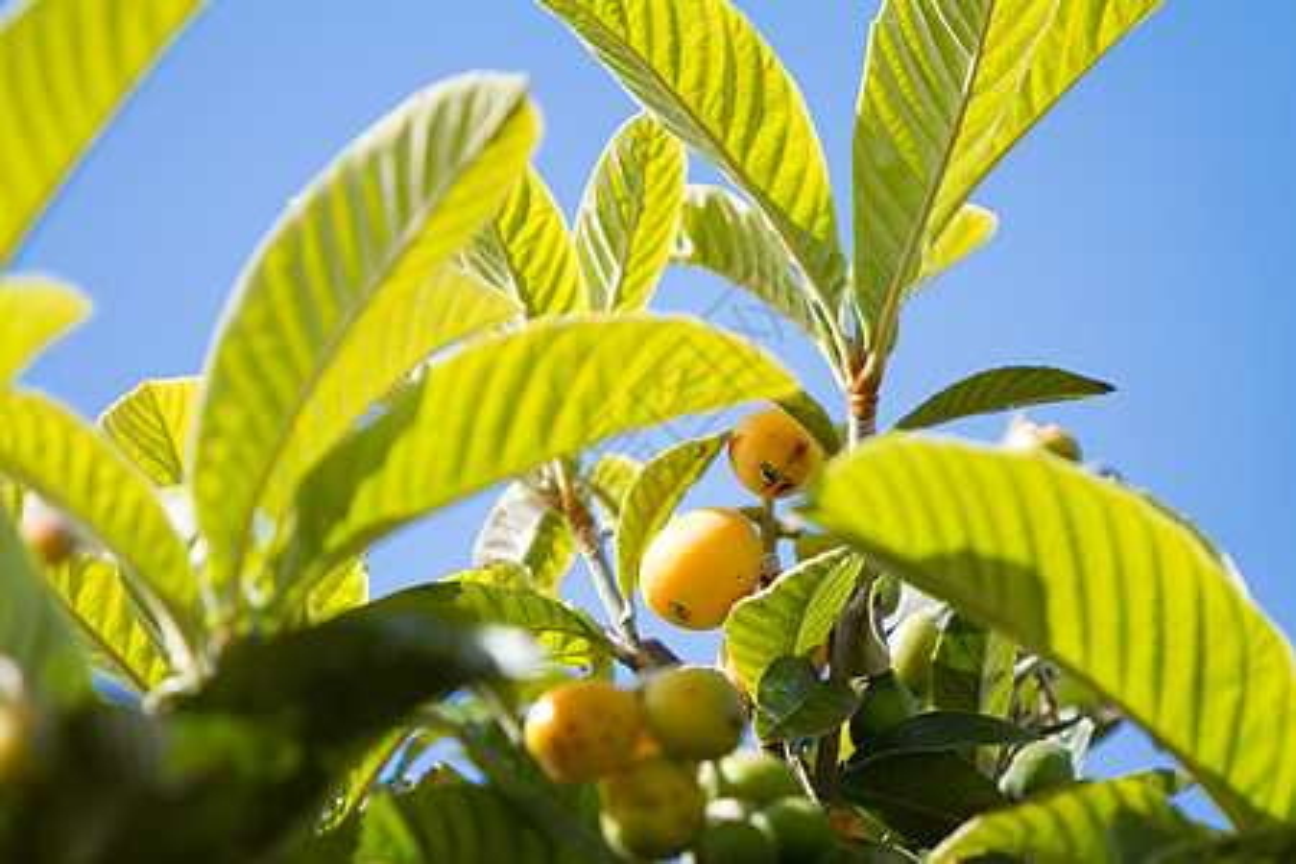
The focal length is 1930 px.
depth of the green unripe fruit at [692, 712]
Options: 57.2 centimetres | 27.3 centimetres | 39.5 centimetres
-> 57.2 centimetres
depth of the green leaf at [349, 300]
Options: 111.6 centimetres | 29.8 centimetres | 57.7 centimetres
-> 57.7 centimetres
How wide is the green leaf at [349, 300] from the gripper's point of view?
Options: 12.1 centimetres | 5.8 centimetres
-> 5.8 centimetres
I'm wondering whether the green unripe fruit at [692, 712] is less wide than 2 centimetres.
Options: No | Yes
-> No
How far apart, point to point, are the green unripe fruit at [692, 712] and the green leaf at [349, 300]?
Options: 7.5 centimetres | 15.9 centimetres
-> 15.9 centimetres
